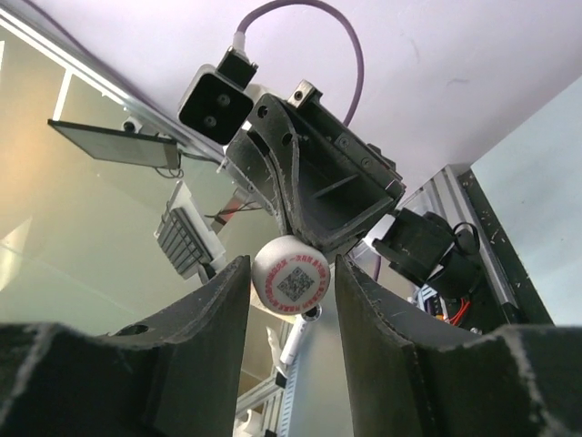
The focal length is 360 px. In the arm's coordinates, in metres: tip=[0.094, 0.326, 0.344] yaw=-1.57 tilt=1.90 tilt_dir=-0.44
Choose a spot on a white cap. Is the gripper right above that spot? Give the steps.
White cap: pixel (289, 273)
Spot straight below the gripper: below the image
Offset right in the image ≈ 0.002 m
Offset up in the image ≈ -0.018 m, after correcting for the viewing angle (in raw pixels, the point is above the landing spot)
Image right, in the arm's axes = (cos(yaw), sin(yaw)) = (cos(-1.57), sin(-1.57)) = (0.001, -1.000)
Image up, in the arm's axes = (-sin(yaw), cos(yaw)) = (1.000, 0.001)
Move = offset right × image right + offset up × image up = 0.002 × (0.001, -1.000) + (-0.018) × (1.000, 0.001) = (-0.018, -0.002) m
Target = tip + move = (0.094, 0.326) + (-0.018, -0.002) = (0.076, 0.324) m
Distance to move = √((-0.018)² + (-0.002)²) = 0.018 m
Lined up (within 0.02 m)? 0.018 < 0.02, so yes
